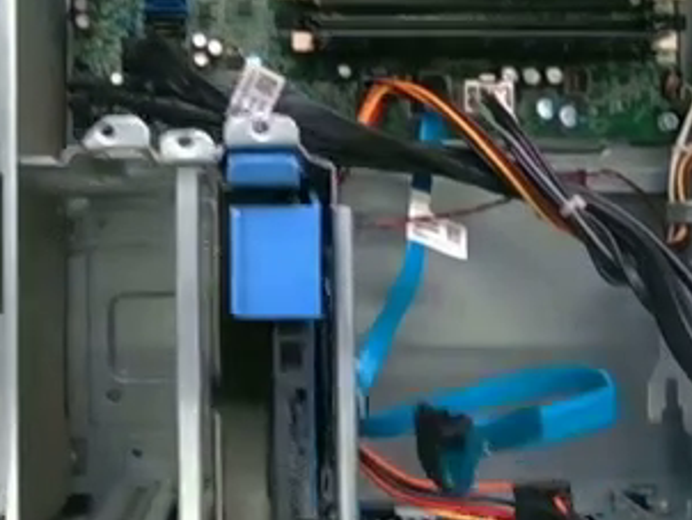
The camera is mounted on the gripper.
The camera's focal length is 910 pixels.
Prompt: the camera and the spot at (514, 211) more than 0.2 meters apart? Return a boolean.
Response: True

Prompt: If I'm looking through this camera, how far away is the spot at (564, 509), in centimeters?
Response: Approximately 20.2 centimeters

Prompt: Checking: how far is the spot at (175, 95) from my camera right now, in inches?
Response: Approximately 12.0 inches

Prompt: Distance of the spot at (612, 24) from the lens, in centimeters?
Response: Approximately 35.3 centimeters

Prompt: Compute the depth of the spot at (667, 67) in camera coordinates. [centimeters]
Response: Approximately 36.7 centimeters

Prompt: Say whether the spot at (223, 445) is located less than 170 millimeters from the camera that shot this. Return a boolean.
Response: False

